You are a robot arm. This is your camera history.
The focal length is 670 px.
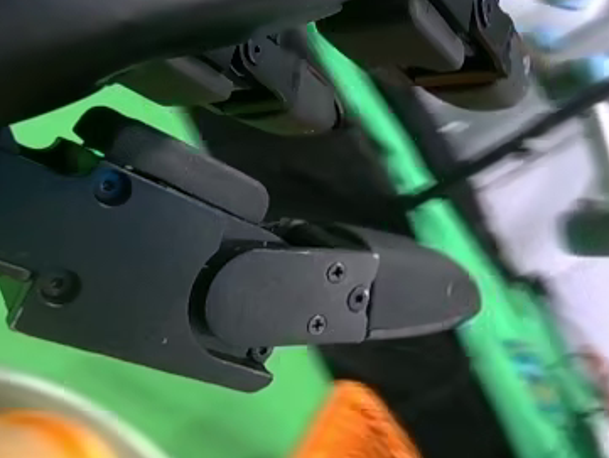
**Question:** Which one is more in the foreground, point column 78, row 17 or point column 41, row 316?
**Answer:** point column 78, row 17

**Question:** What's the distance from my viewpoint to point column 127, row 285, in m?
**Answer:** around 0.094 m

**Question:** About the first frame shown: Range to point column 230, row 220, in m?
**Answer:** around 0.103 m

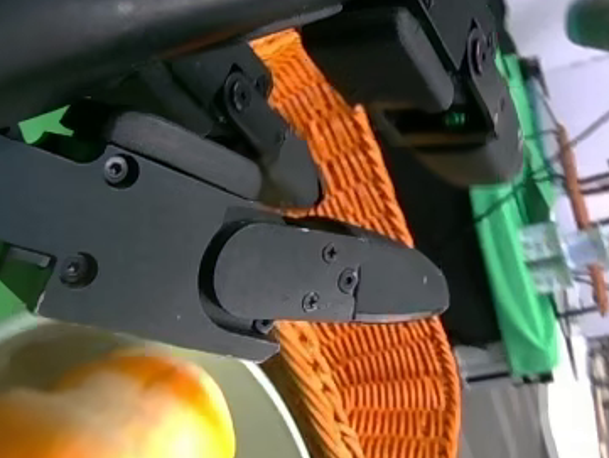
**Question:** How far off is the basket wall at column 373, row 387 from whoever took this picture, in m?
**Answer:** around 0.459 m

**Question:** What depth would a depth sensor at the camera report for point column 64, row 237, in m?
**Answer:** around 0.087 m

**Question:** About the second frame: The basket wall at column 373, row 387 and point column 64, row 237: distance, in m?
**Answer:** around 0.395 m

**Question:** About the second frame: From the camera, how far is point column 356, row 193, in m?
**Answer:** around 0.439 m

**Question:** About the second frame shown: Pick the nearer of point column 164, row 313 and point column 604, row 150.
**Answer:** point column 164, row 313

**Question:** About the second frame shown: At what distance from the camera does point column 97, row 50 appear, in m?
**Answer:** around 0.066 m

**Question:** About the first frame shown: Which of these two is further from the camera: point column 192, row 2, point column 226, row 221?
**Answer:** point column 226, row 221

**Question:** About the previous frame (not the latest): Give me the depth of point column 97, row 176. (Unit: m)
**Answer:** around 0.090 m

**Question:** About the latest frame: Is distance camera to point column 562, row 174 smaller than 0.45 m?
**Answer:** no

